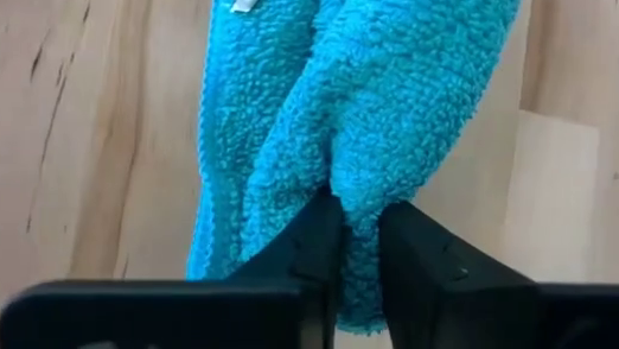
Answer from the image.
> Fingertips to the teal roll seen at (x=352, y=189), what's the distance?
21 millimeters
